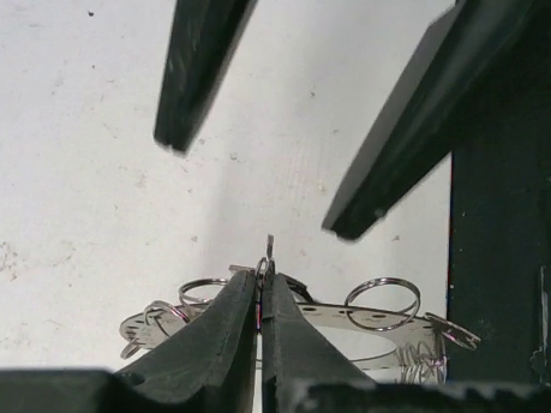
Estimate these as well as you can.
Pixel <133, 119> appears at a camera distance of four hundred seventy-seven millimetres.
Of pixel <511, 306> and pixel <292, 61>, the camera is closer to pixel <511, 306>.
Pixel <9, 198> and pixel <408, 70> differ in depth, and the closer of them is pixel <408, 70>.
Looking through the camera, pixel <12, 264> is about four hundred twenty-nine millimetres away.
Pixel <457, 165> has a depth from the camera of four hundred five millimetres.
The actual distance between pixel <457, 165> and pixel <133, 119> is close to two hundred eighty-four millimetres.
